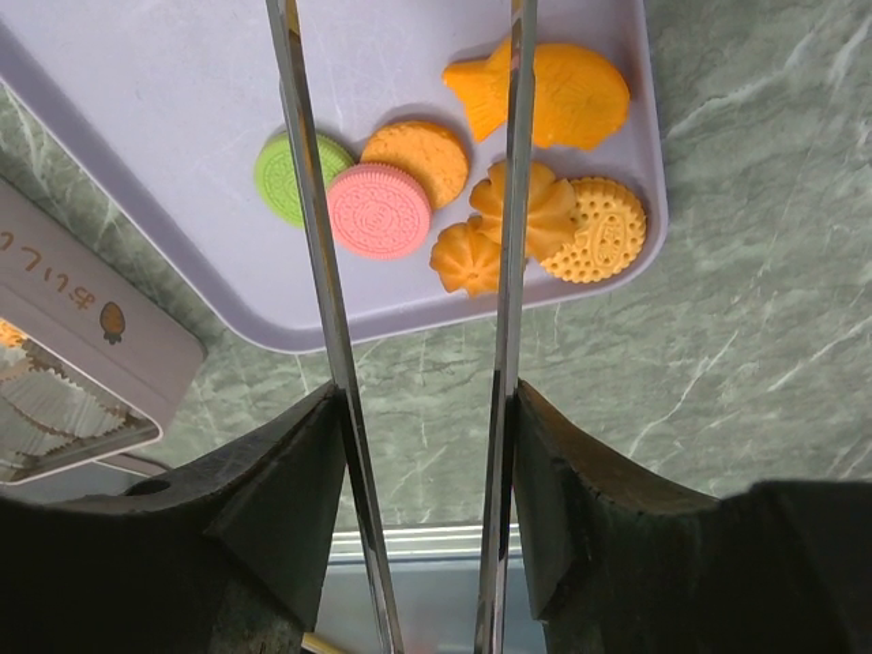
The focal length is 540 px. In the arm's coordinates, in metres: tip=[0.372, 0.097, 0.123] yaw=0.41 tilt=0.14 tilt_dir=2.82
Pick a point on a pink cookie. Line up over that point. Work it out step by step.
Pink cookie: at (379, 207)
Spot straight below the gripper: (461, 199)
Error right in the picture ≈ -0.033 m
Error up in the picture ≈ 0.000 m
Picture right, in the arm's axes = (cos(yaw), sin(yaw)) = (cos(0.41), sin(0.41)) = (0.917, 0.399)
Picture up, in the arm's axes = (-sin(yaw), cos(yaw)) = (-0.399, 0.917)
Move = error right × picture right + error up × picture up = -0.033 × (0.917, 0.399) + 0.000 × (-0.399, 0.917) = (-0.030, -0.013) m
New position = tip + move = (0.372, 0.097) + (-0.030, -0.013) = (0.342, 0.084) m
Distance to move = √((-0.030)² + (-0.013)²) = 0.033 m
Already lined up (within 0.02 m)? 0.033 ≥ 0.02, so no
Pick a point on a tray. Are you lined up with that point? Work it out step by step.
Tray: at (156, 91)
Spot straight below the gripper: (461, 199)
Error right in the picture ≈ -0.119 m
Error up in the picture ≈ 0.039 m
Picture right, in the arm's axes = (cos(yaw), sin(yaw)) = (cos(0.41), sin(0.41)) = (0.917, 0.399)
Picture up, in the arm's axes = (-sin(yaw), cos(yaw)) = (-0.399, 0.917)
Move = error right × picture right + error up × picture up = -0.119 × (0.917, 0.399) + 0.039 × (-0.399, 0.917) = (-0.125, -0.012) m
New position = tip + move = (0.372, 0.097) + (-0.125, -0.012) = (0.247, 0.085) m
Distance to move = √((-0.125)² + (-0.012)²) = 0.126 m
Lined up (within 0.02 m)? 0.126 ≥ 0.02, so no
